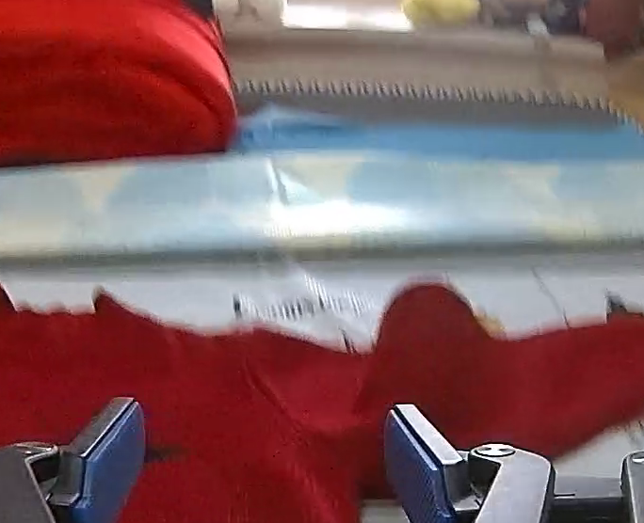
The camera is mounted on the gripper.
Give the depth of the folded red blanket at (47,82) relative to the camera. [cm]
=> Roughly 87.0cm.
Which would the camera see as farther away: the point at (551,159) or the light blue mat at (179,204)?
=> The point at (551,159).
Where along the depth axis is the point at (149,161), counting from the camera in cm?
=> Roughly 94.1cm.
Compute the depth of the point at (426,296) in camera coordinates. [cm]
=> Roughly 51.3cm.
